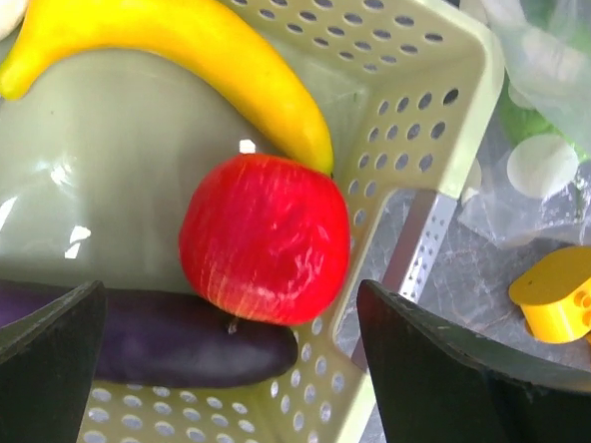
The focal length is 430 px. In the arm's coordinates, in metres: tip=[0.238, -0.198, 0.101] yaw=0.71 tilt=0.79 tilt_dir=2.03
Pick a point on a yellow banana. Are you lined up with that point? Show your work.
Yellow banana: pixel (188, 29)
Going straight down, the gripper lands at: (218, 278)
Offset right in the image ≈ -0.007 m
Offset up in the image ≈ 0.102 m
Image right, in the arm's axes = (cos(yaw), sin(yaw)) = (cos(0.71), sin(0.71)) = (0.758, 0.652)
Image up, in the arm's axes = (-sin(yaw), cos(yaw)) = (-0.652, 0.758)
Move = offset right × image right + offset up × image up = -0.007 × (0.758, 0.652) + 0.102 × (-0.652, 0.758) = (-0.072, 0.073) m
Target = tip + move = (0.238, -0.198) + (-0.072, 0.073) = (0.166, -0.125) m
Distance to move = √((-0.072)² + 0.073²) = 0.103 m
Lined up (within 0.02 m)? 0.103 ≥ 0.02, so no
